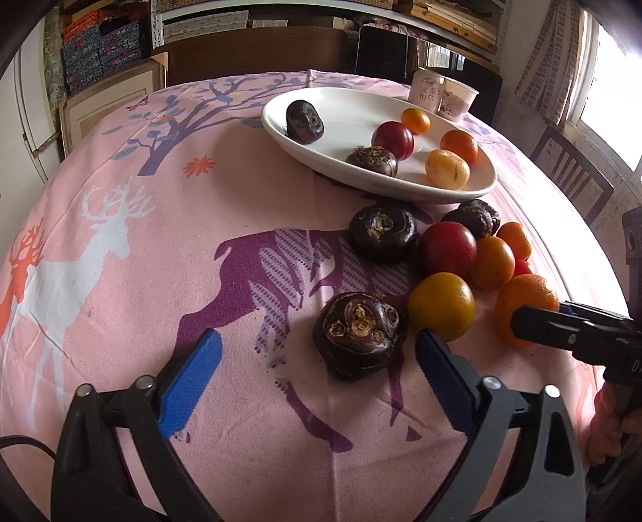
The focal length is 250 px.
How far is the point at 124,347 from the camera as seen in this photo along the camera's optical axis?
10.2 cm

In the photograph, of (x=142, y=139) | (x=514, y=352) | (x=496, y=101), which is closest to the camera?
(x=514, y=352)

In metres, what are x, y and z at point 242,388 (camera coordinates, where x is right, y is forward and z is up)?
(-0.036, 0.102, -0.058)

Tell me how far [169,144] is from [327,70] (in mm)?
1035

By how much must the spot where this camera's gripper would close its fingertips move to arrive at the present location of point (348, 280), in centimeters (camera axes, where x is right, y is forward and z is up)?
(1.8, 1.4, 2.5)

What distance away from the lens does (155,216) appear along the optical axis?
0.160m

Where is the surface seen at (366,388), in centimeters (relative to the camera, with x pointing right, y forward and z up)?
(2.4, 10.8, -6.1)

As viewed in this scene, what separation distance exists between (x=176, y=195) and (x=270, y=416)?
0.578 ft

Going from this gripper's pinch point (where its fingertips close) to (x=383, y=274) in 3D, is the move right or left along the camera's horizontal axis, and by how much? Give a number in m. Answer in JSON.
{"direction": "right", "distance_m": 0.041}

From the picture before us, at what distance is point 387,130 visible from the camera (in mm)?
193

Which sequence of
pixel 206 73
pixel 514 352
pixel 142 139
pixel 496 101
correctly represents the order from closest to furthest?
pixel 514 352
pixel 142 139
pixel 206 73
pixel 496 101

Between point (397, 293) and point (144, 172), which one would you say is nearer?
point (397, 293)

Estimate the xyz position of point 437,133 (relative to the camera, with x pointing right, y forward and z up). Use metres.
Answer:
(0.165, 0.276, 0.178)

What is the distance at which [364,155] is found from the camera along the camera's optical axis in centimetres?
17.0

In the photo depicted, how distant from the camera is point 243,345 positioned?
11.5cm

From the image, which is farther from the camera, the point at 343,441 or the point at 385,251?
the point at 385,251

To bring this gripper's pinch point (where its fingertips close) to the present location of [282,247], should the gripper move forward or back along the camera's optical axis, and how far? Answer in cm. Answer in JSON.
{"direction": "forward", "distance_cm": 2.4}

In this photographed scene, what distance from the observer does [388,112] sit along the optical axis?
300mm

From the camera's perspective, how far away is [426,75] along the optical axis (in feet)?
1.059

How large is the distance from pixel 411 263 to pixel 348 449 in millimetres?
118

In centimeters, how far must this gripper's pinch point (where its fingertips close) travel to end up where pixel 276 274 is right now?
3.9

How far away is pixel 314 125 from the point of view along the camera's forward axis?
0.206m

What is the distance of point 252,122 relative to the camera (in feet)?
0.861

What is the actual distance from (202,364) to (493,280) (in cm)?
17.0

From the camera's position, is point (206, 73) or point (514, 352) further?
point (206, 73)

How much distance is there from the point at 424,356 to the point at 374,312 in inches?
1.27

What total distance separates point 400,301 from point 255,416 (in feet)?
0.330
